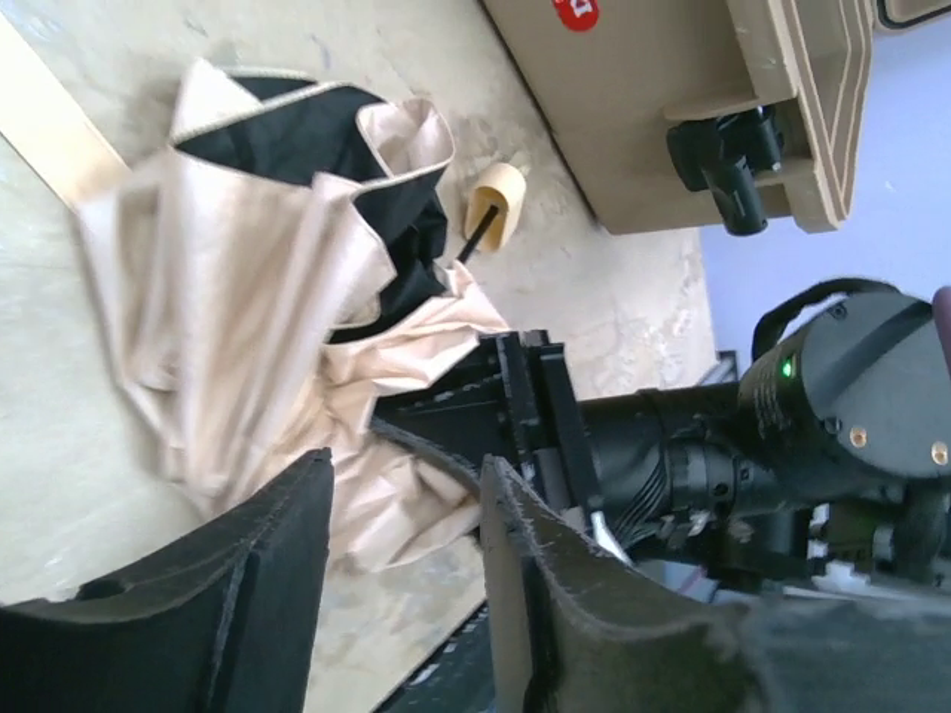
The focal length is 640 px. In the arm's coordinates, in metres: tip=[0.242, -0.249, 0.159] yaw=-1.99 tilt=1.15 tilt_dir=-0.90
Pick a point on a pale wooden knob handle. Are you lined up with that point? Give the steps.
Pale wooden knob handle: at (494, 201)
Where the gripper would land if it went straight down: (138, 448)
Offset right in the picture: about 0.184 m
Offset up in the picture: about 0.143 m
Picture right, in the arm's axes = (cos(yaw), sin(yaw)) = (cos(-1.99), sin(-1.99)) = (-0.407, -0.913)
Picture up, in the arm's axes = (-sin(yaw), cos(yaw)) = (0.913, -0.407)
Move = offset right * picture right + offset up * picture up = 0.184 * (-0.407, -0.913) + 0.143 * (0.913, -0.407) = (0.056, -0.226) m
Goal = tip + move = (0.242, -0.249) + (0.056, -0.226) = (0.298, -0.475) m
Distance to move = sqrt(0.056^2 + (-0.226)^2) = 0.233 m
Lined up (within 0.02 m)? 0.233 >= 0.02, so no
